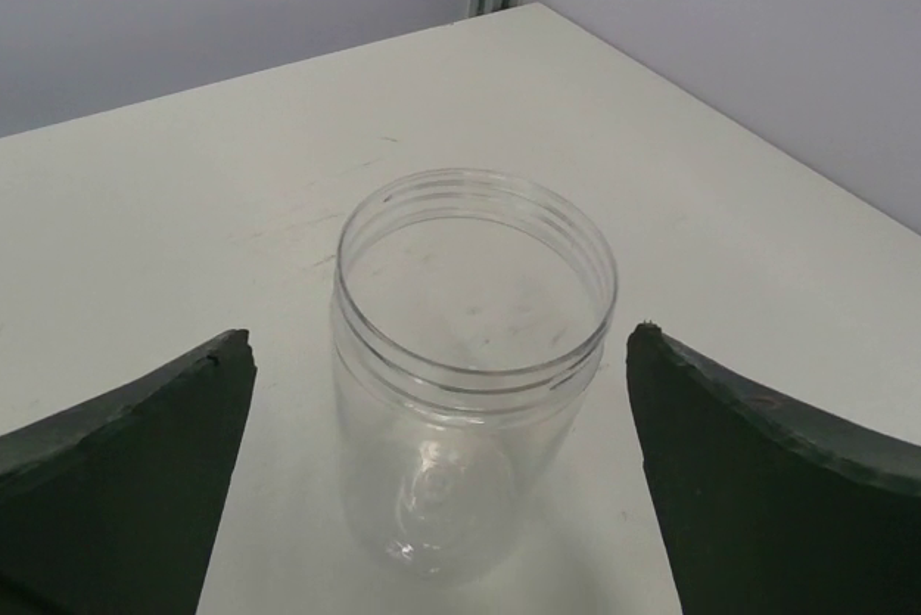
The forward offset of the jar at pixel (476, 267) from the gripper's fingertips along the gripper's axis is 11 centimeters.
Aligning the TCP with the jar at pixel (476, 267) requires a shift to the right.
